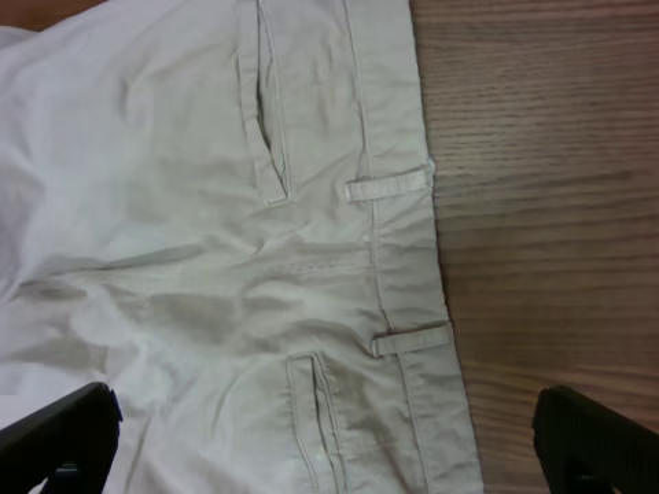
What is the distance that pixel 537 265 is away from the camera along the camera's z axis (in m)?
0.279

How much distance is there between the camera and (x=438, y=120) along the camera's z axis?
11.35 inches

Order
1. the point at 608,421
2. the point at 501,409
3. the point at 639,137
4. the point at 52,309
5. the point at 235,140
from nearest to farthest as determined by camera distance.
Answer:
the point at 608,421 → the point at 639,137 → the point at 501,409 → the point at 235,140 → the point at 52,309

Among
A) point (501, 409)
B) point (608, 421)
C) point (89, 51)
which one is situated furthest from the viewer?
point (89, 51)

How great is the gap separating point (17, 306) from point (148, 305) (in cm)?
14.0

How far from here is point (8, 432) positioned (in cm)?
6.7

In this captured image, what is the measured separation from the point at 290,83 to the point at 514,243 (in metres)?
0.186

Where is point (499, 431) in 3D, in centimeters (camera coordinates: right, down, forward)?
(11.1, 12.1, 29.2)

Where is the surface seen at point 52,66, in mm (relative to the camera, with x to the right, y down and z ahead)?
(-230, -151, 365)

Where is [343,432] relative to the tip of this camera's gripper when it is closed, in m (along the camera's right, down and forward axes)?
(0.012, 0.100, 0.226)

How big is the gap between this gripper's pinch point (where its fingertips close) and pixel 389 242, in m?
0.215

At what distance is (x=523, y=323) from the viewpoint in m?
0.283

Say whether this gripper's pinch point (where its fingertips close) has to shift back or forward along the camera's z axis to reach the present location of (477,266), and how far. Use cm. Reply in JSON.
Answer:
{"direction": "forward", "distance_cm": 19.4}

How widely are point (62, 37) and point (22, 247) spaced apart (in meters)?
0.182

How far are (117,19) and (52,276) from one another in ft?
0.721

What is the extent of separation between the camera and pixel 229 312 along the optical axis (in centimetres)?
33.8

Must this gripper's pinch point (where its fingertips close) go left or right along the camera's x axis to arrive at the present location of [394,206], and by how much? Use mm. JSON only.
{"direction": "right", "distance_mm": 45}

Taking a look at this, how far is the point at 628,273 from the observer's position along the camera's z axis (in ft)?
0.872

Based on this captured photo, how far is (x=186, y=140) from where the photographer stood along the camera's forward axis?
337 millimetres

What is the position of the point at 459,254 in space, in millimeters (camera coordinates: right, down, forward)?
(85, 5, 291)

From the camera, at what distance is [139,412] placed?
0.367 m

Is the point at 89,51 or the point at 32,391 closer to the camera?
the point at 89,51

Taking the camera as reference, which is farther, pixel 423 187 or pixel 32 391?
pixel 32 391

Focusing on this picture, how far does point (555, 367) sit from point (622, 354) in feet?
0.126

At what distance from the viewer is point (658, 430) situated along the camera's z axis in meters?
0.267

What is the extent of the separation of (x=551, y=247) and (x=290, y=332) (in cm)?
18.4

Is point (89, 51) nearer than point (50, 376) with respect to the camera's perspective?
Yes
